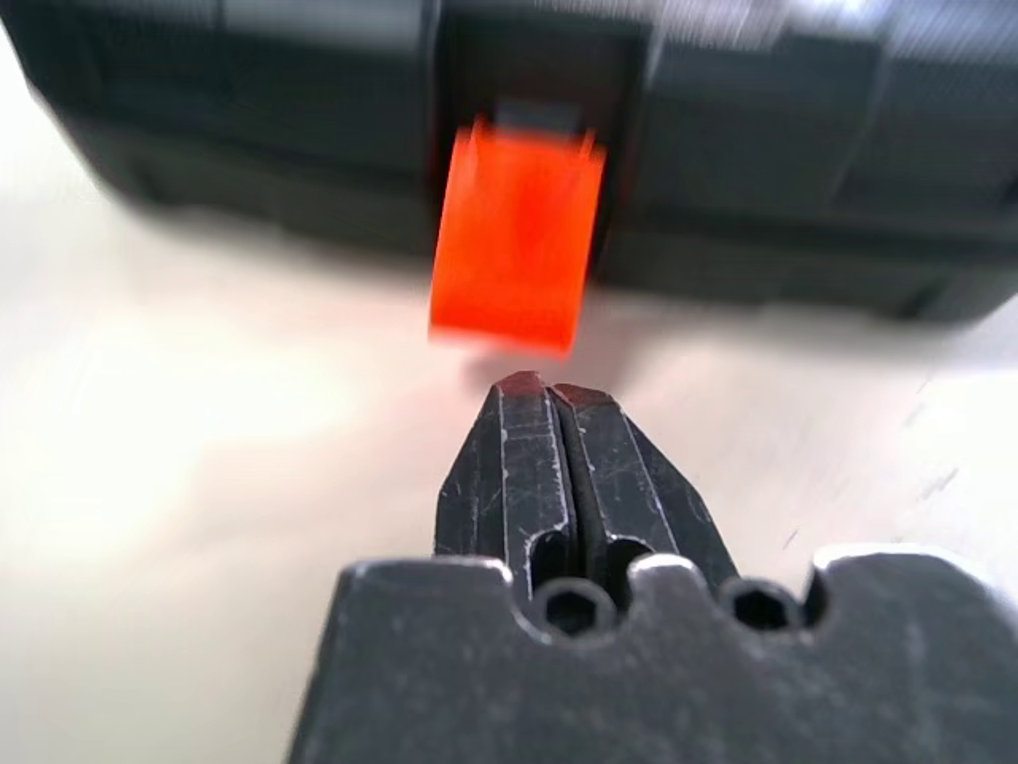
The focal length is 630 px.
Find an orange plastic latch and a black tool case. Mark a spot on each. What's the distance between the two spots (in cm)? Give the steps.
Orange plastic latch: at (520, 191), depth ≈ 10.4 cm
Black tool case: at (812, 150), depth ≈ 10.1 cm
Difference across the image ≈ 4.8 cm
Depth difference = 10.4 − 10.1 = 0.3 cm
Total distance = √(difference across the image² + depth difference²) = √(4.8² + 0.3²) = 4.8 cm
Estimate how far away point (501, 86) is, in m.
0.107
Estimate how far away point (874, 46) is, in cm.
9.6
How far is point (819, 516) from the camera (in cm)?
12.3
